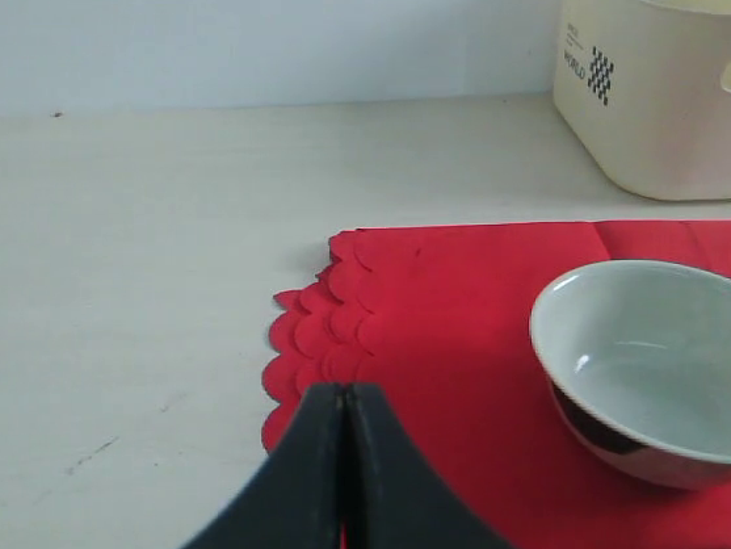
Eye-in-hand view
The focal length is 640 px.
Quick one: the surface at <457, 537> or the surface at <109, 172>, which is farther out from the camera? the surface at <109, 172>
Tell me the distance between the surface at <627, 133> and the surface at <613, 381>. about 0.232 metres
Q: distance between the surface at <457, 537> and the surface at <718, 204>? about 0.489 metres
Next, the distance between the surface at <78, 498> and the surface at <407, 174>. about 0.353 metres
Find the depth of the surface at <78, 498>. about 0.296 metres
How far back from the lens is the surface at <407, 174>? about 0.544 metres
